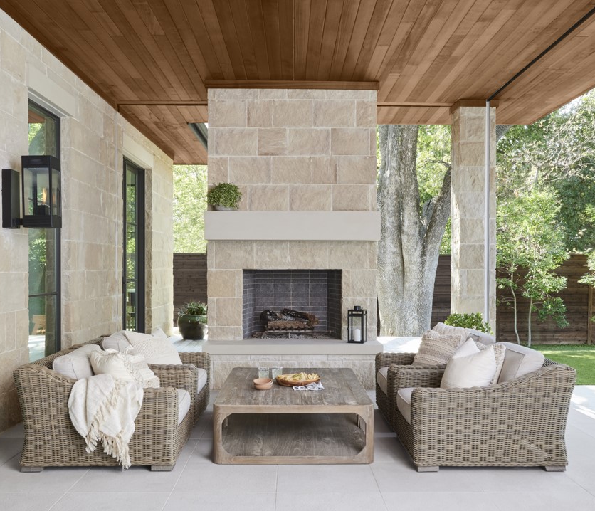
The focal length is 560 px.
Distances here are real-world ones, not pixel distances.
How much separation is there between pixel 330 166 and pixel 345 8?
194 cm

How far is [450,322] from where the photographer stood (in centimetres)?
586

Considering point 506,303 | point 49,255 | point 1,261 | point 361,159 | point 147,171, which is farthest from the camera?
point 506,303

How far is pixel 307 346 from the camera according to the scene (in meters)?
5.57

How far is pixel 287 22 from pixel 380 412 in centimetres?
324

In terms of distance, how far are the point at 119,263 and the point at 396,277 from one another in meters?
4.53

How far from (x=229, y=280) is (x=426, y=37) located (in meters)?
2.93

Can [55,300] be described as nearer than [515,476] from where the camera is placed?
No

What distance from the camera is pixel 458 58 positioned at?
4.94 meters

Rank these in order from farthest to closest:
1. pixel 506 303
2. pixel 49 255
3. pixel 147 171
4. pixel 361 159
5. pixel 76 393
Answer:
pixel 506 303 → pixel 147 171 → pixel 361 159 → pixel 49 255 → pixel 76 393

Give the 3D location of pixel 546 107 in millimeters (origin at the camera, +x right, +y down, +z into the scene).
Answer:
(2826, -1681, 6378)

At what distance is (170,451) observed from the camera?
3387mm

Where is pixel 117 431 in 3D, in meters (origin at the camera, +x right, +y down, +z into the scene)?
(-1.06, 1.04, 3.29)

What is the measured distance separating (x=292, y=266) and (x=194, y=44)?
230 cm

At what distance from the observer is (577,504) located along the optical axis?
2.92 m

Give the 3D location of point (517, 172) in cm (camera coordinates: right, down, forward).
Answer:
(434, -163, 1109)

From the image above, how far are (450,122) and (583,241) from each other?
7.38 m

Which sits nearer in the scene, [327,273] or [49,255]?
[49,255]

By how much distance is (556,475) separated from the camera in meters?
3.38

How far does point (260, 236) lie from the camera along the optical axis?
5.59m

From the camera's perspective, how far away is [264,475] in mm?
3351

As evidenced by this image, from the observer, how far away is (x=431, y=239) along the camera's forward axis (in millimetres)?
9051

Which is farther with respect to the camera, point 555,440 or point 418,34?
point 418,34
